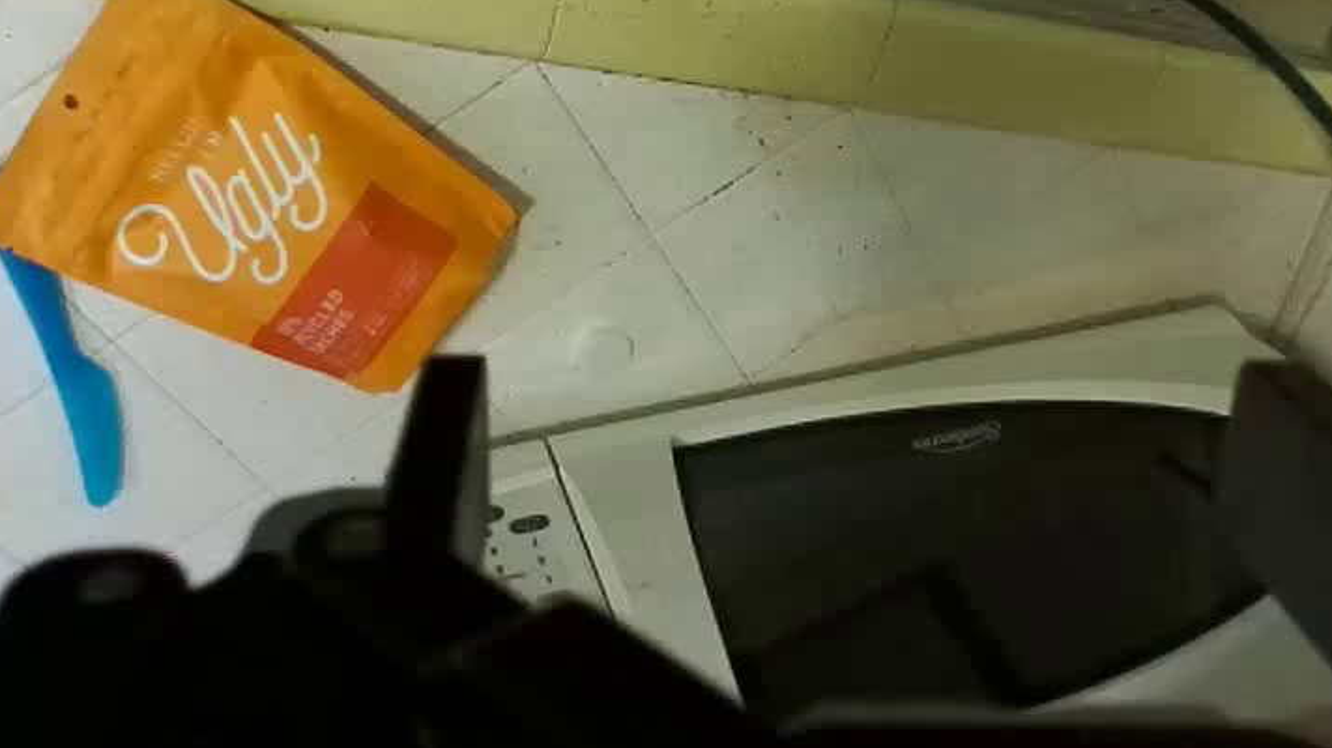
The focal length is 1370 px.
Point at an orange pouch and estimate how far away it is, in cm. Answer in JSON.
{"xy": [255, 191], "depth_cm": 52.0}
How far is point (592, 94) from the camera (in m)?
0.599
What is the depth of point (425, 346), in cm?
60.5
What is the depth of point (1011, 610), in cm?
58.5
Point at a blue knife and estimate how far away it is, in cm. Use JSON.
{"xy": [68, 378], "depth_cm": 59.3}
